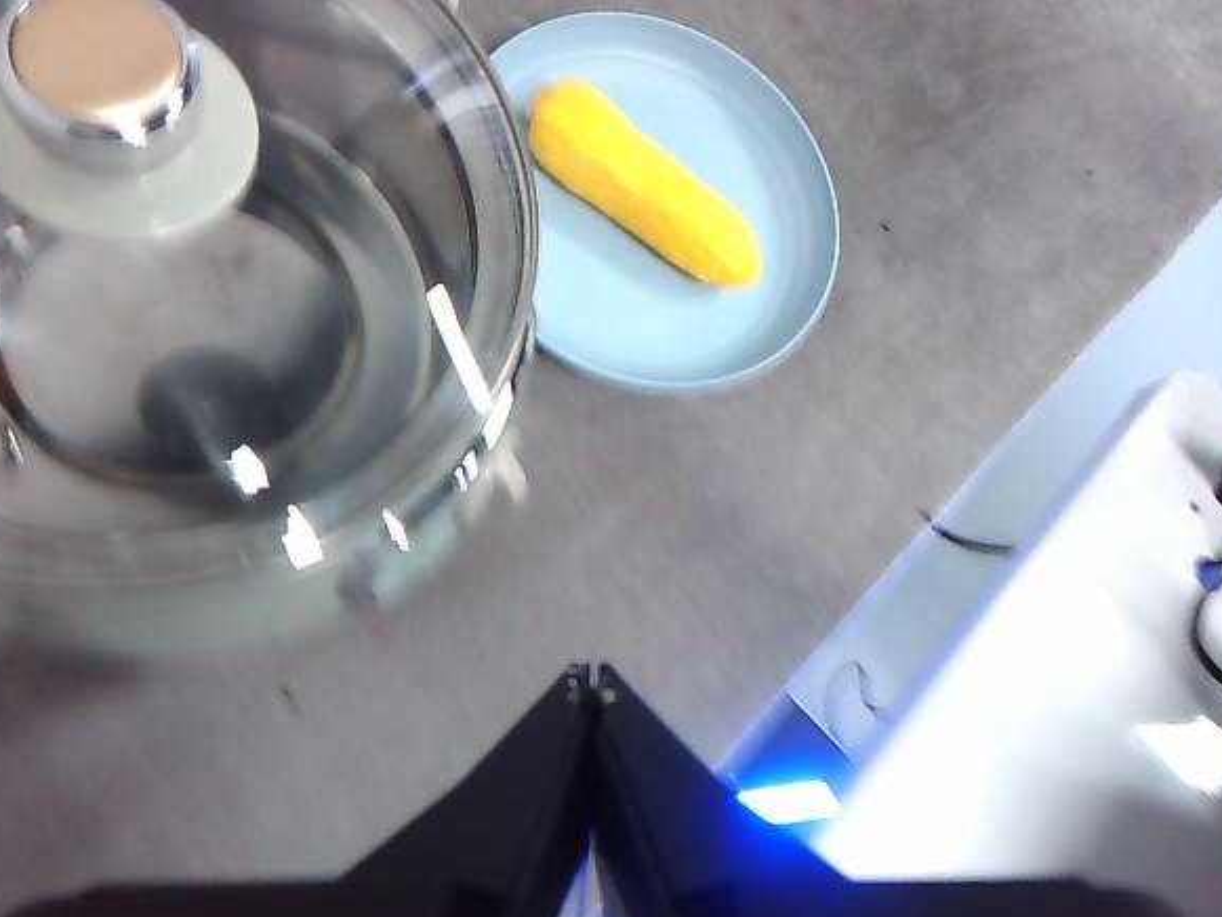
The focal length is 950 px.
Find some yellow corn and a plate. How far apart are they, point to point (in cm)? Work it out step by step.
Yellow corn: at (589, 146), depth ≈ 45.2 cm
Plate: at (623, 314), depth ≈ 46.6 cm
Gap across the image ≈ 7.8 cm
Depth gap = 46.6 − 45.2 = 1.4 cm
Straight-line distance = √(gap across the image² + depth gap²) = √(7.8² + 1.4²) = 7.9 cm
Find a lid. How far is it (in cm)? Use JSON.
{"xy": [175, 160], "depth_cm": 25.1}
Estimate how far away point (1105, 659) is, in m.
0.48
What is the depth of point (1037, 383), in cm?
52.2
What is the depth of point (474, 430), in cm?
30.4
